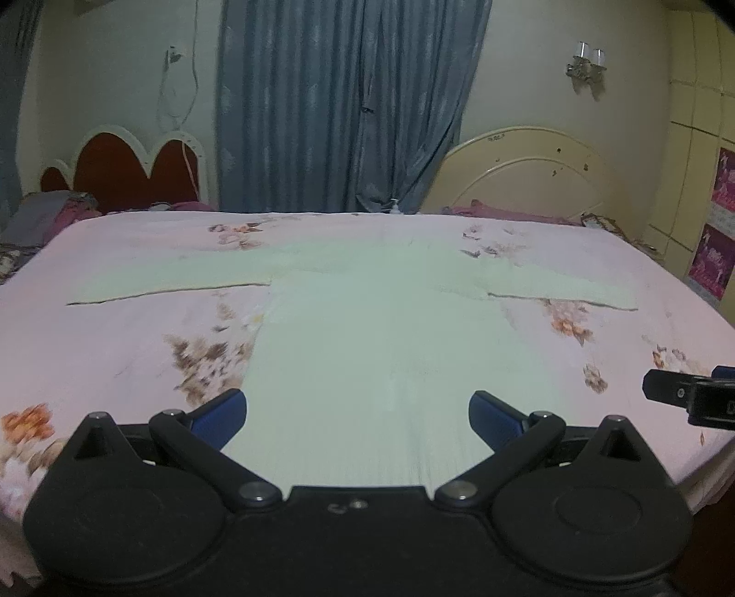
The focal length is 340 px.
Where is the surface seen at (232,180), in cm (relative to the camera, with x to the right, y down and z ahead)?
(-70.7, -73.7, 171.7)

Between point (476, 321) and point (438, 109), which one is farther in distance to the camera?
point (438, 109)

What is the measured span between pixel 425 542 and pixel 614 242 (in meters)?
1.211

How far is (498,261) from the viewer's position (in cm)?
69.1

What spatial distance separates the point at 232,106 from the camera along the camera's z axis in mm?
1501

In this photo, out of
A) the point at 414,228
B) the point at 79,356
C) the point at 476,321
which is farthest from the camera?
the point at 414,228

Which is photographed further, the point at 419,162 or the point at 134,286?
the point at 419,162

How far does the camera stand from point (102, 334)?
388mm

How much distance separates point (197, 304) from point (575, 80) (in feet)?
8.115

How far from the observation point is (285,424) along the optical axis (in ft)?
0.992

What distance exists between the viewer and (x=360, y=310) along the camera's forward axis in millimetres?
491

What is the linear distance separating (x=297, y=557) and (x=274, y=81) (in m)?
1.930

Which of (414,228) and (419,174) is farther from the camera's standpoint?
(419,174)

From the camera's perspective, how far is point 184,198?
5.651 feet

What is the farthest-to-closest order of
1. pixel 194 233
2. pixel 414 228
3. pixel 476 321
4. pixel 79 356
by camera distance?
pixel 414 228 > pixel 194 233 > pixel 476 321 > pixel 79 356

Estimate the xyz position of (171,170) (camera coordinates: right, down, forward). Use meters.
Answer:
(-1.084, -0.818, 1.637)

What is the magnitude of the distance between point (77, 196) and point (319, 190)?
1496 mm

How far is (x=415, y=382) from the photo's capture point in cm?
36.6

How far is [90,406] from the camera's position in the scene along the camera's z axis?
27.7cm

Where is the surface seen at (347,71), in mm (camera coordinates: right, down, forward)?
(-64, -1249, 1453)

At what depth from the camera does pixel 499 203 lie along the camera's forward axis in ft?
6.344

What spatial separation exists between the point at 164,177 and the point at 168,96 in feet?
1.644

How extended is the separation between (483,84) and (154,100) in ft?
6.303
